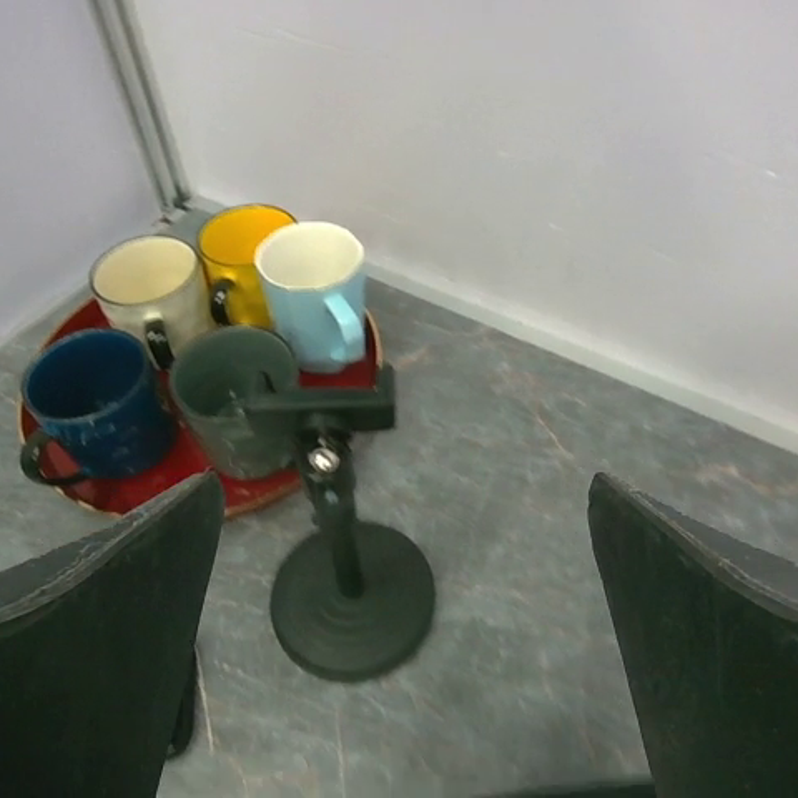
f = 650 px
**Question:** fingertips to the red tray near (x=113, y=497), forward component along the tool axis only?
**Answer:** The forward distance from the fingertips along the gripper's axis to the red tray near (x=113, y=497) is 18.5 cm.

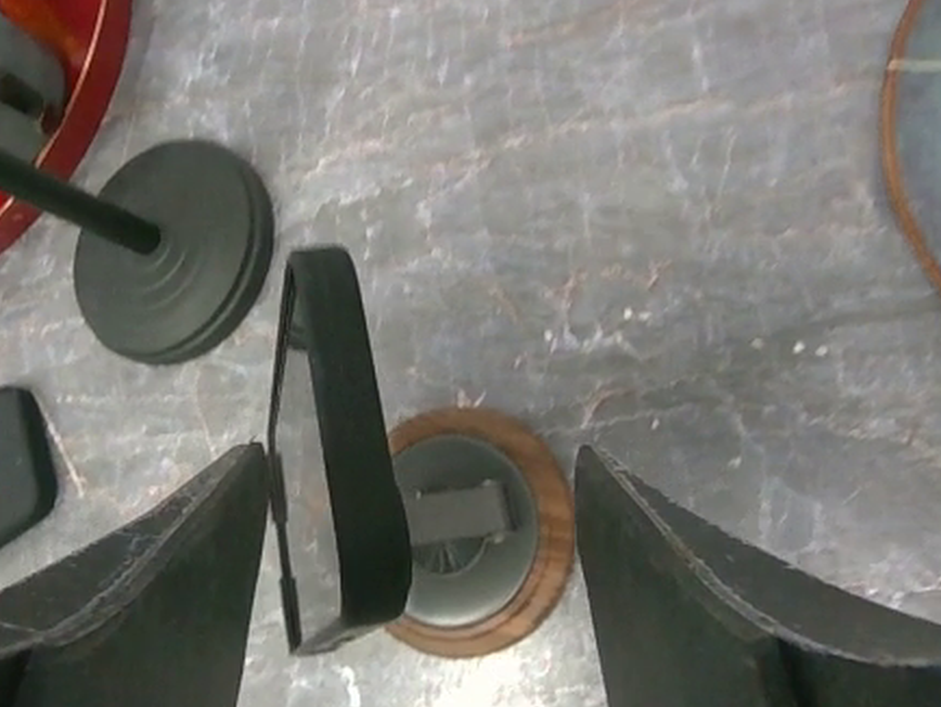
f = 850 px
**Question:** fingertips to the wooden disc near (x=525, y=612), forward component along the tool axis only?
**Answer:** The forward distance from the fingertips along the gripper's axis to the wooden disc near (x=525, y=612) is 4.3 cm.

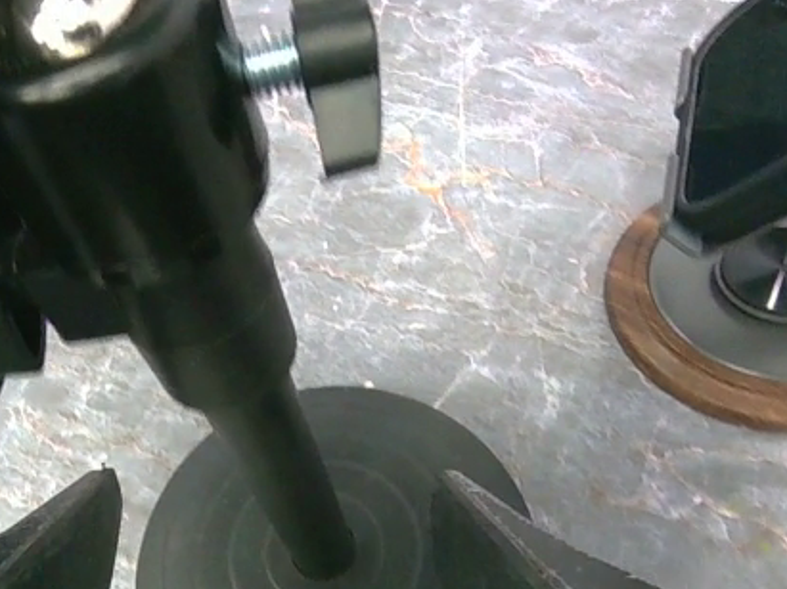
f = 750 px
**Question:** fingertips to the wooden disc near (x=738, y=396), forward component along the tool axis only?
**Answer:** The forward distance from the fingertips along the gripper's axis to the wooden disc near (x=738, y=396) is 5.3 cm.

